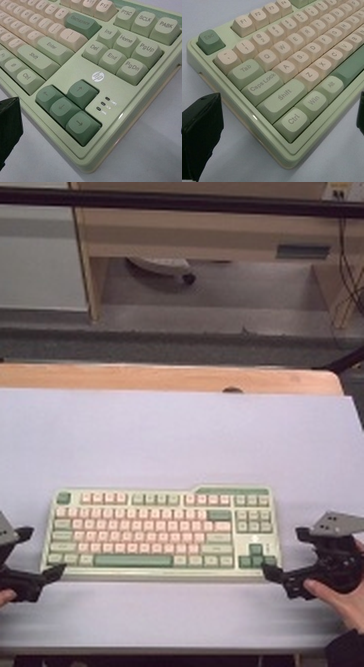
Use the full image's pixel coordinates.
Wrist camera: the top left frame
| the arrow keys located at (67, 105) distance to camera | 118 mm |
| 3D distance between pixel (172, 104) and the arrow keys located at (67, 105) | 85 mm |
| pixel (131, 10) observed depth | 149 mm |
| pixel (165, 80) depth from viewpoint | 138 mm |
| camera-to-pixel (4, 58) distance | 160 mm |
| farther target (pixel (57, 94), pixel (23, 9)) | pixel (23, 9) |
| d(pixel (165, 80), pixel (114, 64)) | 47 mm |
